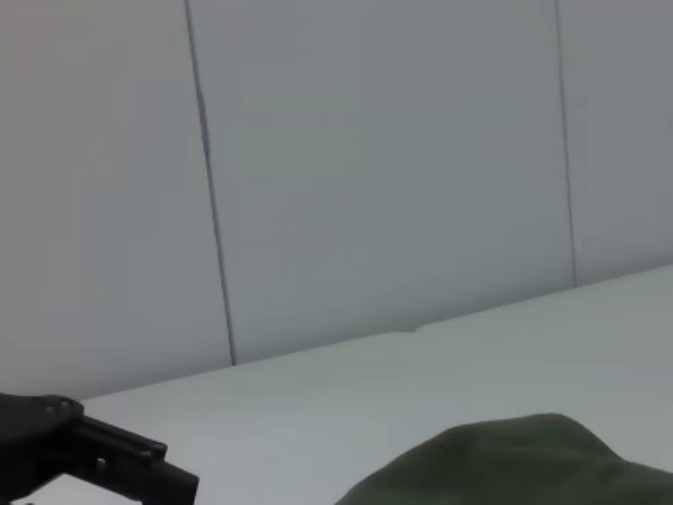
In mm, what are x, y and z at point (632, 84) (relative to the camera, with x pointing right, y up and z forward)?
(308, 174, 1124)

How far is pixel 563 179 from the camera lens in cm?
109.4

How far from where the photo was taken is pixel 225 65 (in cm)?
91.4

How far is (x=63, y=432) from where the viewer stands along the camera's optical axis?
44.7 cm

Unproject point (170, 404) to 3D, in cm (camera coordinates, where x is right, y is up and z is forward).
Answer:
(-12.4, -11.3, 80.8)

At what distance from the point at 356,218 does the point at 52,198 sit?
0.885ft

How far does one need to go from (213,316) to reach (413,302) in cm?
20.1

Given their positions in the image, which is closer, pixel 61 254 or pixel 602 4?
pixel 61 254

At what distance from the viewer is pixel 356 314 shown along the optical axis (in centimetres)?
98.4

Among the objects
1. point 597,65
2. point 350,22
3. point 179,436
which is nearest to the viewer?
point 179,436

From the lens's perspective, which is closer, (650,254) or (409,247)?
(409,247)

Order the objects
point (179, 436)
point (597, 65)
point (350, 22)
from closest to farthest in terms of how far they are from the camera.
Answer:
point (179, 436) < point (350, 22) < point (597, 65)

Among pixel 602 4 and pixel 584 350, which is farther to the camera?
pixel 602 4

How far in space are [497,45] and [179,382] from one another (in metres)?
0.448

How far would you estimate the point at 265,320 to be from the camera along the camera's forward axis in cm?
94.0

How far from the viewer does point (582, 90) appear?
1.096 m

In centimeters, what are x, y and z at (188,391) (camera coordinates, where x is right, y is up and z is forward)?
(-11.5, -10.8, 84.1)

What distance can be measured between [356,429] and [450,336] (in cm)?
26.8

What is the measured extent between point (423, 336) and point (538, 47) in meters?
0.324

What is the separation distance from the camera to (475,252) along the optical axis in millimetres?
1046

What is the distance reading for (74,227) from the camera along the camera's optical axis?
862 millimetres

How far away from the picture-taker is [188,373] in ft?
2.979

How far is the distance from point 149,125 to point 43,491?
1.153ft
